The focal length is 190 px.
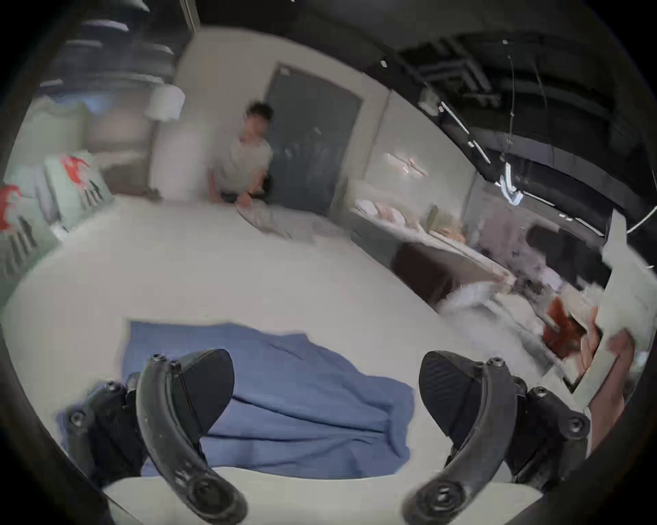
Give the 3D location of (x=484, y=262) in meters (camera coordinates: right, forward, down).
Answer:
(3.218, 3.206, 0.002)

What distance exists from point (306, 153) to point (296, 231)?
2.136m

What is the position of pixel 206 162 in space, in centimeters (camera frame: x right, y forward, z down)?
(-158.9, 199.2, -129.9)

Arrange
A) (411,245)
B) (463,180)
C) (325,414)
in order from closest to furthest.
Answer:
(325,414) → (411,245) → (463,180)

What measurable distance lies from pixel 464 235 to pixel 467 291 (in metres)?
4.759

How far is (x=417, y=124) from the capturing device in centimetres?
290.8

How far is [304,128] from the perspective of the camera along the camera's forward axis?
7.658 ft

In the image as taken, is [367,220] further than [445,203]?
No

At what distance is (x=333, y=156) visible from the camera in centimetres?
271.5

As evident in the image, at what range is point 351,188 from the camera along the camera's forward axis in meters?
2.869

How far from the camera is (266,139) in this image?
2.219 meters

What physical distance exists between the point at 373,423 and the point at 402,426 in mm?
49

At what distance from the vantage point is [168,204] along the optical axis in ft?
2.619

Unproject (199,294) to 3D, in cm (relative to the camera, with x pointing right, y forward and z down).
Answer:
(-29.3, 37.4, 7.3)

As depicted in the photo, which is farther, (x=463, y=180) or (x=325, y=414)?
(x=463, y=180)

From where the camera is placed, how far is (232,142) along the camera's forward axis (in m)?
1.112

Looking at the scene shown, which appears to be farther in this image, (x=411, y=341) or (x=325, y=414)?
(x=411, y=341)

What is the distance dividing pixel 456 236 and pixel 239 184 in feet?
16.698

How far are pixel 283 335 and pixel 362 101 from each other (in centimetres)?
344.5

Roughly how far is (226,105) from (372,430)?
305.0 centimetres

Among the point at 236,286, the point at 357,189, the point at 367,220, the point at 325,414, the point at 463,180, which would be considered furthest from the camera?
the point at 463,180

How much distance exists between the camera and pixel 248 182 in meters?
1.315

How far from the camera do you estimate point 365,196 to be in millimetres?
3001
